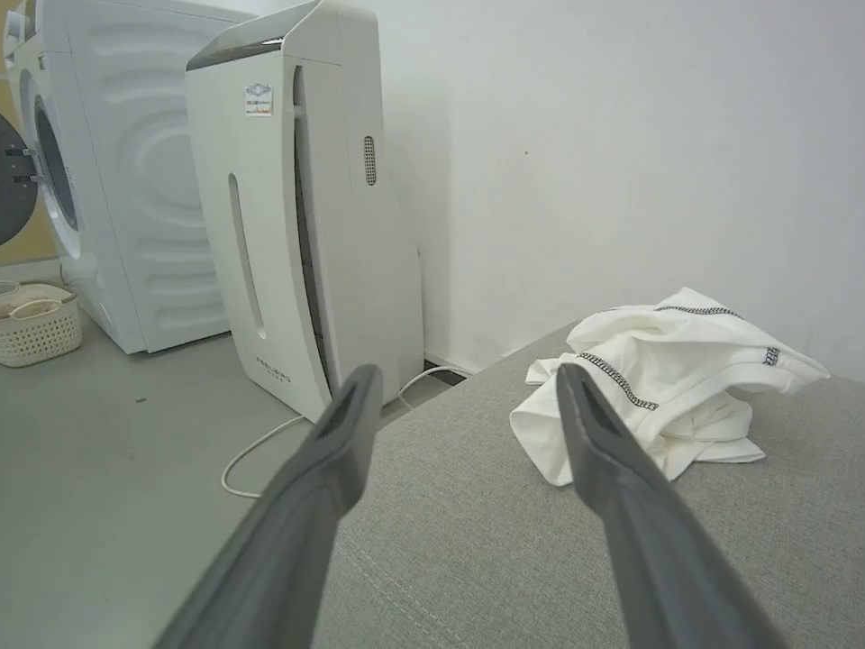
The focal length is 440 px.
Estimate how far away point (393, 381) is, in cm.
110.5
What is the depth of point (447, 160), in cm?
100.9
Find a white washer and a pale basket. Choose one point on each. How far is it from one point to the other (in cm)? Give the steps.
White washer: pixel (117, 179), depth ≈ 113.8 cm
Pale basket: pixel (23, 330), depth ≈ 119.3 cm
Gap across the image ≈ 52.3 cm
Depth gap = 119.3 − 113.8 = 5.5 cm
Straight-line distance = √(gap across the image² + depth gap²) = √(52.3² + 5.5²) = 52.6 cm
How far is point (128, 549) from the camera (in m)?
0.723
